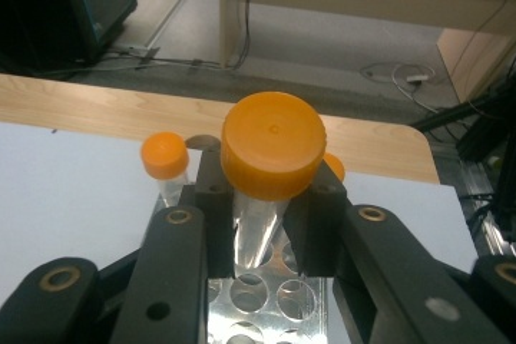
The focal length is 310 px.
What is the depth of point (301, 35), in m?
1.829
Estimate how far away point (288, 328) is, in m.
0.146
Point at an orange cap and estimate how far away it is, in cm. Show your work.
Location: (164, 154)
Endpoints: (157, 133), (171, 176)
Apparent size = sqrt((171 - 157)^2 + (176 - 133)^2) = 45 px
Physical size: about 2.1 cm
Distance from the camera = focal length * physical size / apparent size = 310 * 2.1 / 45 = 14.5 cm
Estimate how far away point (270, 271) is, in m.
0.163
